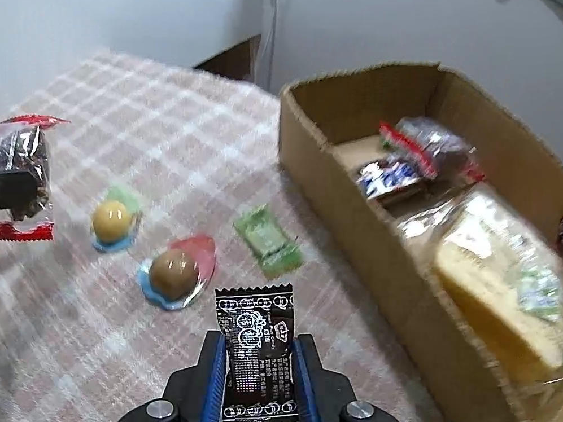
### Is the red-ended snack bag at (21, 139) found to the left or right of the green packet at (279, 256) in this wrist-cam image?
left

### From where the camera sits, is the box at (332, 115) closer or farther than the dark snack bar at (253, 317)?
farther

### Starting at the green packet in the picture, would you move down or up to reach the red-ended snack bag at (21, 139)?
up

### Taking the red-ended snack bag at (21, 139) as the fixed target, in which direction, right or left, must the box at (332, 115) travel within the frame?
left

